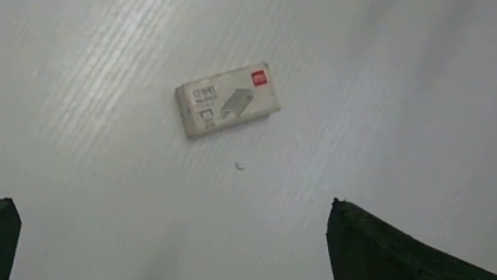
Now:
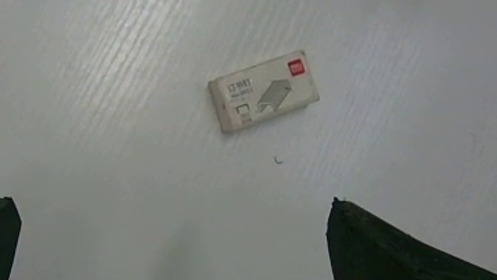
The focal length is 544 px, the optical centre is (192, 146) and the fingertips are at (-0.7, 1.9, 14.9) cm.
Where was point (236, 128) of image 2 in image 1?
[199, 132]
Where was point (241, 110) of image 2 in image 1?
[205, 115]
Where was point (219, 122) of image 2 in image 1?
[184, 127]
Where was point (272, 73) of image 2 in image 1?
[236, 82]
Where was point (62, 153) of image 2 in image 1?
[31, 150]
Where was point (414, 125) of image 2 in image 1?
[370, 139]
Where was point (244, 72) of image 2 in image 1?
[209, 80]
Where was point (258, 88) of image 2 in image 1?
[222, 95]
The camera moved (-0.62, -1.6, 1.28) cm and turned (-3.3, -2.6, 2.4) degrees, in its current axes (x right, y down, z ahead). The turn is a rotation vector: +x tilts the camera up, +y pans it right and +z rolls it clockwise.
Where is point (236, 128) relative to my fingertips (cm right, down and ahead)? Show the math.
Match in image 1: (199, 132)
Lens distortion: small
Without the rotation = (199, 132) rotated by (3.3, 2.6, -2.4) degrees = (223, 100)
Disparity in y = 100 - 128 = -28 px
Pixels from centre = 100 - 146 = -46 px
Depth = (focal length * move down - pixels from centre * move ahead) / disparity = (544 * (-1.6) - (-46) * 1.28) / (-28) = (-870.4 - (-58.88)) / (-28) = -811.52 / (-28) = 29.0 cm
Right of the camera = (x - centre x) * depth / focal length = (236 - 192) * 29.0 / 544 = 2.3 cm
Down from the camera = (y - centre y) * depth / focal length = (128 - 146) * 29.0 / 544 = -1.0 cm
Offset = (right, down, depth) - fingertips = (2.3, -1.0, 29.0) - (-0.7, 1.9, 14.9) = (3.0, -2.9, 14.1) cm
Is that point where the fingertips would close? no
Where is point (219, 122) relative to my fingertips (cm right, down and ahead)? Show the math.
Match in image 1: (184, 127)
Lens distortion: small
Without the rotation = (184, 127) rotated by (3.3, 2.6, -2.4) degrees = (207, 95)
Disparity in y = 95 - 122 = -27 px
Pixels from centre = 95 - 146 = -51 px
Depth = (focal length * move down - pixels from centre * move ahead) / disparity = (544 * (-1.6) - (-51) * 1.28) / (-27) = (-870.4 - (-65.28)) / (-27) = -805.12 / (-27) = 29.8 cm
Right of the camera = (x - centre x) * depth / focal length = (219 - 192) * 29.8 / 544 = 1.5 cm
Down from the camera = (y - centre y) * depth / focal length = (122 - 146) * 29.8 / 544 = -1.3 cm
Offset = (right, down, depth) - fingertips = (1.5, -1.3, 29.8) - (-0.7, 1.9, 14.9) = (2.2, -3.2, 14.9) cm
Is that point where the fingertips would close? no
